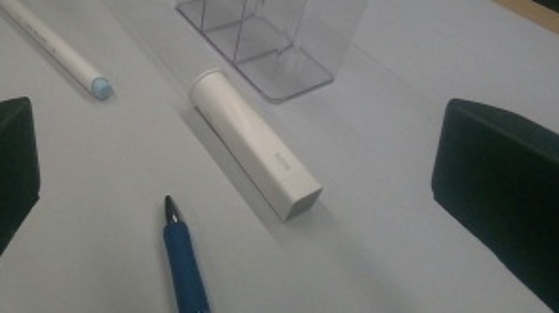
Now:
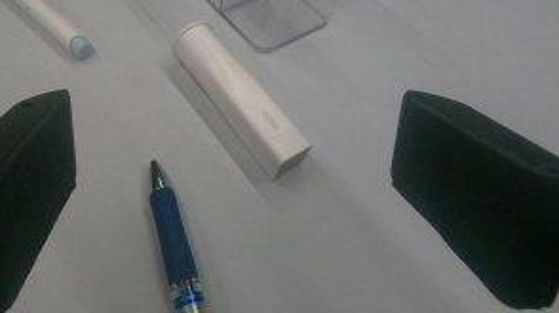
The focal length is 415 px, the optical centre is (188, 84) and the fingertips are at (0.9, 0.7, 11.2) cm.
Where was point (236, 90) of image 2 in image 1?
[249, 132]
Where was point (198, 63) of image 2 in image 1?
[213, 107]
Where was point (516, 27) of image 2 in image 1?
[511, 92]
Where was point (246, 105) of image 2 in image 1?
[259, 146]
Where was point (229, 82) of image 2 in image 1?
[242, 125]
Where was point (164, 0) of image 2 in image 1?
[180, 52]
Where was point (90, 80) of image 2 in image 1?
[109, 119]
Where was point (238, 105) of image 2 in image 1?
[251, 146]
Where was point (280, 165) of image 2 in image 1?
[291, 206]
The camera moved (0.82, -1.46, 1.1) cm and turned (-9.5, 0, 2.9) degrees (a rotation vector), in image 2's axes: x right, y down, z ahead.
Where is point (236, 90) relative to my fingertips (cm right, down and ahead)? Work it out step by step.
Same point in image 1: (249, 132)
Lens distortion: small
Corrected for the turn = (249, 132) rotated by (9.5, 0, -2.9) degrees = (249, 60)
Disparity in y = 60 - 90 = -30 px
Pixels from centre = 60 - 84 = -24 px
Depth = (focal length * move down - pixels from centre * move ahead) / disparity = (415 * (-1.46) - (-24) * 1.1) / (-30) = (-605.9 - (-26.4)) / (-30) = -579.5 / (-30) = 19.3 cm
Right of the camera = (x - centre x) * depth / focal length = (236 - 188) * 19.3 / 415 = 2.2 cm
Down from the camera = (y - centre y) * depth / focal length = (90 - 84) * 19.3 / 415 = 0.3 cm
From the fingertips = (right, down, depth) - fingertips = (2.2, 0.3, 19.3) - (0.9, 0.7, 11.2) = (1.3, -0.4, 8.1) cm
Would the fingertips close on that exact spot? no
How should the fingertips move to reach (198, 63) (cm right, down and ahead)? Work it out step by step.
Same point in image 1: (213, 107)
Lens distortion: small
Corrected for the turn = (213, 107) rotated by (9.5, 0, -2.9) degrees = (213, 37)
Disparity in y = 37 - 63 = -26 px
Pixels from centre = 37 - 84 = -47 px
Depth = (focal length * move down - pixels from centre * move ahead) / disparity = (415 * (-1.46) - (-47) * 1.1) / (-26) = (-605.9 - (-51.7)) / (-26) = -554.2 / (-26) = 21.3 cm
Right of the camera = (x - centre x) * depth / focal length = (198 - 188) * 21.3 / 415 = 0.5 cm
Down from the camera = (y - centre y) * depth / focal length = (63 - 84) * 21.3 / 415 = -1.1 cm
From the fingertips = (right, down, depth) - fingertips = (0.5, -1.1, 21.3) - (0.9, 0.7, 11.2) = (-0.4, -1.8, 10.1) cm
Would the fingertips close on that exact spot? no
